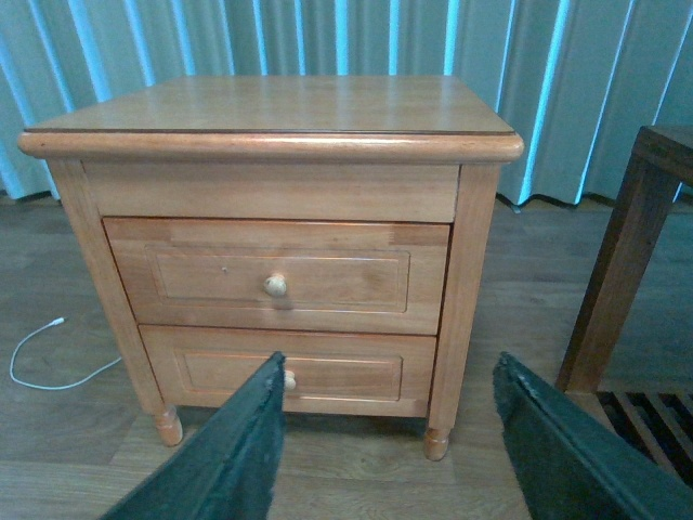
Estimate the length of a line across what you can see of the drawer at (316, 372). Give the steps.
Real span ~ 36.8 cm
Edge pixels: (152, 365), (430, 377)
Span in pixels = sqrt((430 - 152)**2 + (377 - 365)**2) = 278 px
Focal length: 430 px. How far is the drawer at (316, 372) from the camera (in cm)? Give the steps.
Distance = focal length * real span / span in pixels = 430 * 36.8 / 278 = 56.9 cm
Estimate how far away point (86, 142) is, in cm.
40.4
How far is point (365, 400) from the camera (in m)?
0.582
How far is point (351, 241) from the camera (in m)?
0.451
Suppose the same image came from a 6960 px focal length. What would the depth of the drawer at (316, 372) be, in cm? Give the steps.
Distance = focal length * real span / span in pixels = 6960 * 36.8 / 278 = 921.3 cm
